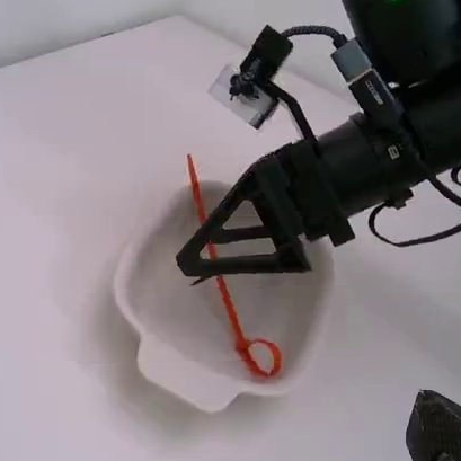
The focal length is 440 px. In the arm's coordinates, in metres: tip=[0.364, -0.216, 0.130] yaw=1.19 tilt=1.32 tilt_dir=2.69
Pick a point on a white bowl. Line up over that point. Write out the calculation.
White bowl: pixel (162, 366)
Spot straight below the gripper: below the picture
Offset right in the picture ≈ 0.016 m
Offset up in the picture ≈ 0.096 m
Picture right, in the arm's axes = (cos(yaw), sin(yaw)) = (cos(1.19), sin(1.19)) = (0.372, 0.928)
Picture up, in the arm's axes = (-sin(yaw), cos(yaw)) = (-0.928, 0.372)
Move = offset right * picture right + offset up * picture up = 0.016 * (0.372, 0.928) + 0.096 * (-0.928, 0.372) = (-0.083, 0.051) m
New position = tip + move = (0.364, -0.216) + (-0.083, 0.051) = (0.281, -0.165) m
Length of the move = sqrt((-0.083)^2 + 0.051^2) = 0.097 m
Already lined up (within 0.02 m)? 0.097 >= 0.02, so no
